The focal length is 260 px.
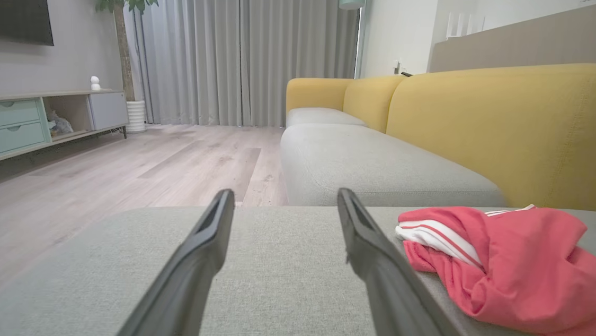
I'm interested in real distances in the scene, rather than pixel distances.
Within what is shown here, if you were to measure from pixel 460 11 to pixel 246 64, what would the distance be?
254.0 centimetres

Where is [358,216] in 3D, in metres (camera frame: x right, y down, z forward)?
(0.021, 0.017, 0.092)

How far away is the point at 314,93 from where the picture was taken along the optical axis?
2.896m

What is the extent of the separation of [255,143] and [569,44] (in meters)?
2.245

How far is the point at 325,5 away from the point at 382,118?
241.1 centimetres

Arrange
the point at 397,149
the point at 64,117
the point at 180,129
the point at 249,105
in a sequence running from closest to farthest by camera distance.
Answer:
the point at 397,149, the point at 64,117, the point at 180,129, the point at 249,105

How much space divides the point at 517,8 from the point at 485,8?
0.267m

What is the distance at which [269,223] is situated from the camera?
1.320 feet

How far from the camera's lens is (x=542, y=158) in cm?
69.3

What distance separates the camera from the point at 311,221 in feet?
1.377

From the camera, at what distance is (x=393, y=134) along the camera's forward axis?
1622mm

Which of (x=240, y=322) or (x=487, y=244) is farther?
(x=487, y=244)

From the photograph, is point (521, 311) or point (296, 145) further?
point (296, 145)

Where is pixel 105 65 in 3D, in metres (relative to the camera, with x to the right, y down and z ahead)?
(-2.134, -1.145, 2.735)

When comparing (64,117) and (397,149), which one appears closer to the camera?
(397,149)

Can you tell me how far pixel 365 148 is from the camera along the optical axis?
0.979m

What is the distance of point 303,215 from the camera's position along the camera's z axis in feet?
1.453

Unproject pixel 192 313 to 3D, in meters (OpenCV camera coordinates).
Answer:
(-0.026, 0.036, 0.060)

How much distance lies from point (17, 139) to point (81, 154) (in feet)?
1.774

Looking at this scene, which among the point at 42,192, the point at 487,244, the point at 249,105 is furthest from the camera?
the point at 249,105

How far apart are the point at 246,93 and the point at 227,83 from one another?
287 millimetres

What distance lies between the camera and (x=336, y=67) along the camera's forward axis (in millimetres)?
3624

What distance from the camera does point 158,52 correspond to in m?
3.386
